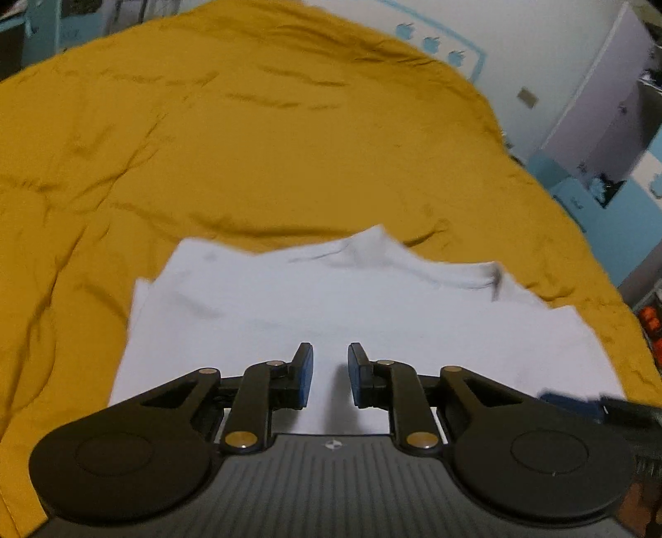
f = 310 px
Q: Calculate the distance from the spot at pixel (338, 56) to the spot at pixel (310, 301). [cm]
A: 128.8 cm.
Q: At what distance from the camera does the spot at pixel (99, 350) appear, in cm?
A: 12.9 cm.
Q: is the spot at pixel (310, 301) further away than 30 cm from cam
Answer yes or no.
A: No.
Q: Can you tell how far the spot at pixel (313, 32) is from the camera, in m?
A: 1.019 m.
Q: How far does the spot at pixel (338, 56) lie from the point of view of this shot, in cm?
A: 107.5 cm.
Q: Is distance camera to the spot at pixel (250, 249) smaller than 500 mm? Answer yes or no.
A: Yes.
